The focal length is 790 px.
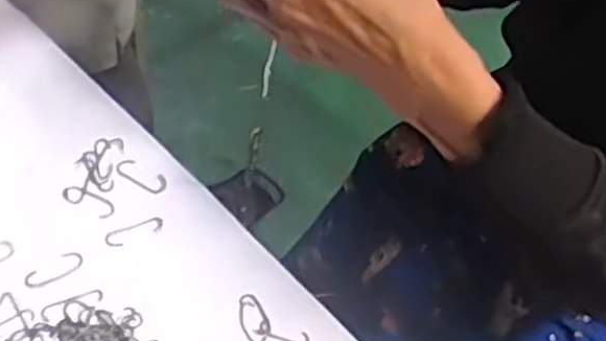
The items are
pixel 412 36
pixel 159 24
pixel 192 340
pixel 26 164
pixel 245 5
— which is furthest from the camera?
pixel 159 24

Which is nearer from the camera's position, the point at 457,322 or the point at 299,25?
the point at 299,25

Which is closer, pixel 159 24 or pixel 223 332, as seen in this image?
pixel 223 332

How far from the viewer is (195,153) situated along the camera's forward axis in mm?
1646

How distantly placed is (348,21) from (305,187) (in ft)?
3.46

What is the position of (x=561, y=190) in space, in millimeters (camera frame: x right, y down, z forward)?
(133, 10, 411)

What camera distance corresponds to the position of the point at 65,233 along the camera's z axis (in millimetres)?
562

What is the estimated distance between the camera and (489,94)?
1.293 ft

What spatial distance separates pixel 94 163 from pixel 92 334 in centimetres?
14.7

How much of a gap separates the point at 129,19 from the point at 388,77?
512 millimetres

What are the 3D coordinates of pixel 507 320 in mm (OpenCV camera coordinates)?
(153, 112, 597)

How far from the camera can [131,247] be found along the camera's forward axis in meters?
0.56

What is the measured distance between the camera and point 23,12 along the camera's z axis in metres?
0.71

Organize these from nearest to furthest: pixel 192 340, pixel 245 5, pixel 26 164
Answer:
1. pixel 245 5
2. pixel 192 340
3. pixel 26 164

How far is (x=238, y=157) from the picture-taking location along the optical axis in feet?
5.25

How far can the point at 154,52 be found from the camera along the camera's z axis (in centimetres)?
161.2

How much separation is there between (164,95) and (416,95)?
1.29 m

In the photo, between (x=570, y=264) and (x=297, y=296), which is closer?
(x=570, y=264)

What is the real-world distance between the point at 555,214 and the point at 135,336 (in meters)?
0.27

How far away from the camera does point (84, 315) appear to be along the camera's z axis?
0.52 m

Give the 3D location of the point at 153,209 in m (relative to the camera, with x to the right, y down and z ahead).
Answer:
(-0.111, 0.029, 0.580)

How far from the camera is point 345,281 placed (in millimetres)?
824

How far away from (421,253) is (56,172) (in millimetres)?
331
